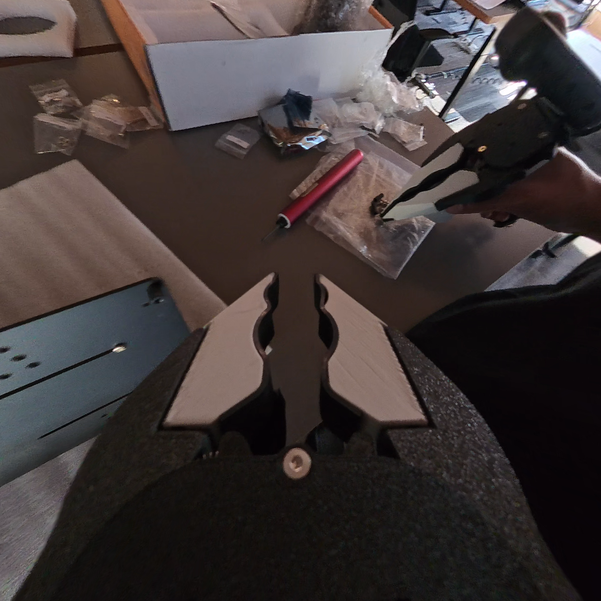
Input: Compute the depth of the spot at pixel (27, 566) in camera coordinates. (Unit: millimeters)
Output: 159 mm.
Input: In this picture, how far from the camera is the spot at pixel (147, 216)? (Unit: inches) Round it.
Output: 11 in.
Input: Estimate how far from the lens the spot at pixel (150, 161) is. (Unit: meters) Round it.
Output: 0.30 m.
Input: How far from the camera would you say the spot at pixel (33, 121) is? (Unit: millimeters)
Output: 300 mm.
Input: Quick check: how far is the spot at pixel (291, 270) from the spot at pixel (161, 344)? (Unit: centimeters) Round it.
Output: 16 cm.
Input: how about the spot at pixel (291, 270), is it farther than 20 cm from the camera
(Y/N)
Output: Y.
